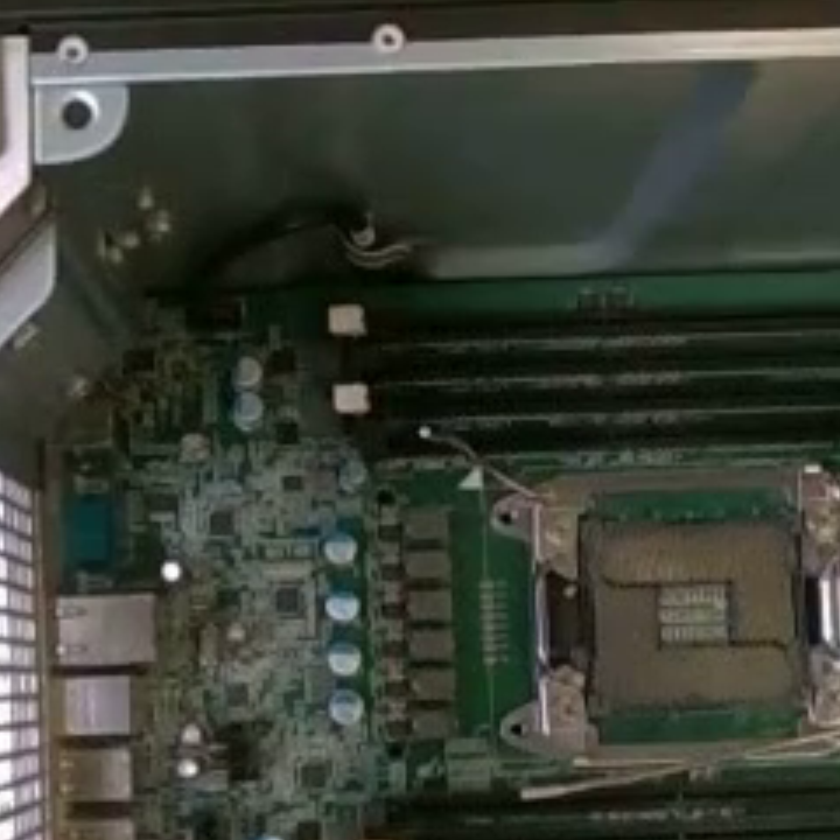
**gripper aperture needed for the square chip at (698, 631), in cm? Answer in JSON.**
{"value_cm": 5.3}

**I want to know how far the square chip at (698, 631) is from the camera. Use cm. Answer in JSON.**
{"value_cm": 36.2}

